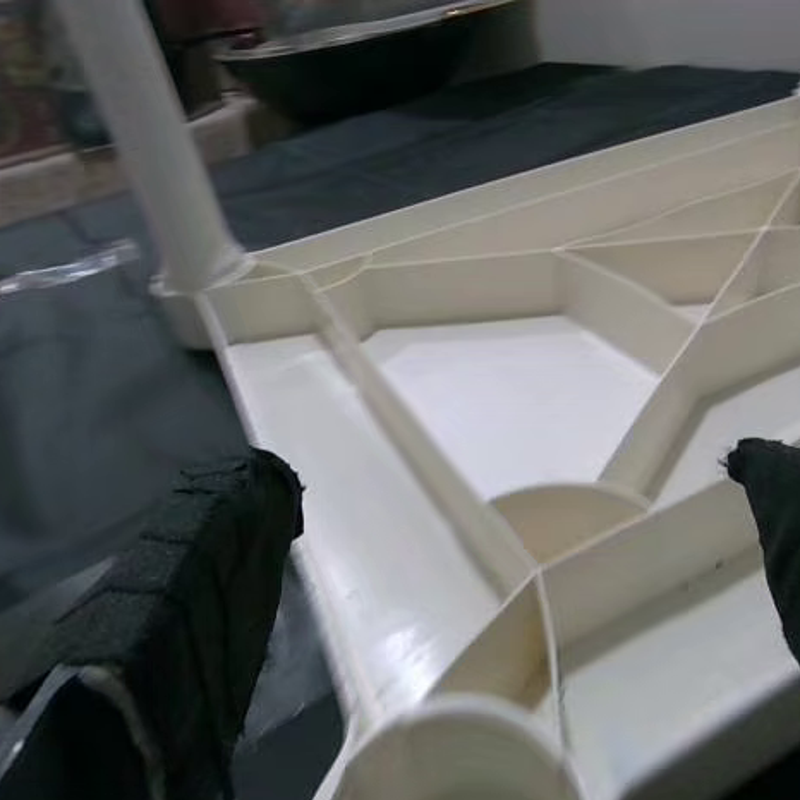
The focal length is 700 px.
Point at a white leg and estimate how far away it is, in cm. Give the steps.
Location: (109, 30)
Endpoints: (127, 172), (195, 147)
Size in the image = sqrt((195 - 127)**2 + (172 - 147)**2) = 72 px
Real size ~ 3.6 cm
Distance = focal length * real size / size in the image = 700 * 3.6 / 72 = 35.0 cm
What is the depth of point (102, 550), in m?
0.260
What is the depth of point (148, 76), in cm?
34.1
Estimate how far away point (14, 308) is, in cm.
47.5
